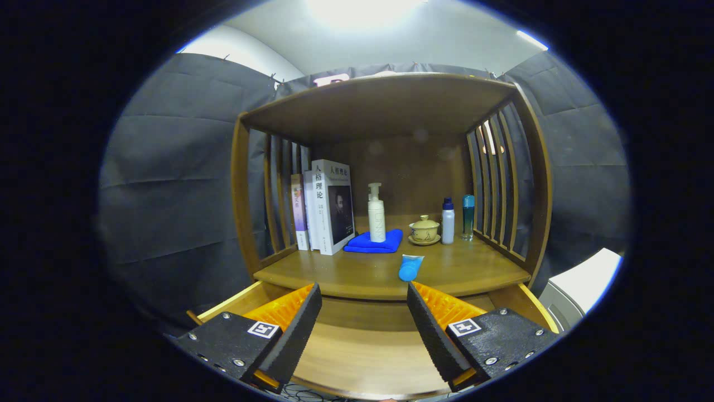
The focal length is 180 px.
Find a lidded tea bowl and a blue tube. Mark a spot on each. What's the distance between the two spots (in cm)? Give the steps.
Lidded tea bowl: at (424, 229), depth: about 43.4 cm
Blue tube: at (410, 267), depth: about 28.0 cm
Gap across the image: about 9.0 cm
Depth gap = 43.4 - 28.0 = 15.4 cm
Total distance = sqrt(gap across the image^2 + depth gap^2) = sqrt(9.0^2 + 15.4^2) = 17.8 cm
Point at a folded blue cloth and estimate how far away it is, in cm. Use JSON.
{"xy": [371, 247], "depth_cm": 44.0}
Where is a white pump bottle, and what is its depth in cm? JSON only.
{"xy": [376, 214], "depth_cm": 48.1}
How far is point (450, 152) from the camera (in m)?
0.514
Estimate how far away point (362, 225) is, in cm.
59.4
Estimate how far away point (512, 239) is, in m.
0.282
